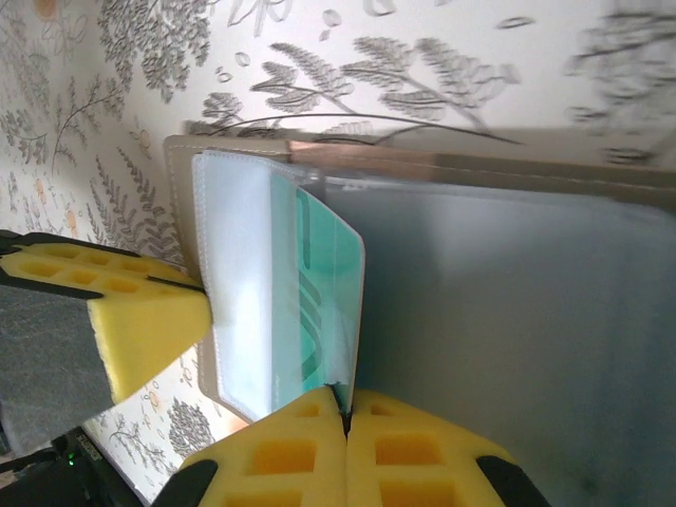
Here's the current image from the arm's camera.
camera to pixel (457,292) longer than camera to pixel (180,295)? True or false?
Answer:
false
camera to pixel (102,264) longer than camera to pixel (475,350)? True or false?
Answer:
true
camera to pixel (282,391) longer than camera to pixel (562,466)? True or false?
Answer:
true
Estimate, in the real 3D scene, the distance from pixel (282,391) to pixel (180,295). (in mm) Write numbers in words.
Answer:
forty-seven millimetres
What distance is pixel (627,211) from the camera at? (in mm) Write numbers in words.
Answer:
sixty-two millimetres
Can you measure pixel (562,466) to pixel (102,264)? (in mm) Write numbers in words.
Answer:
one hundred fifty-three millimetres
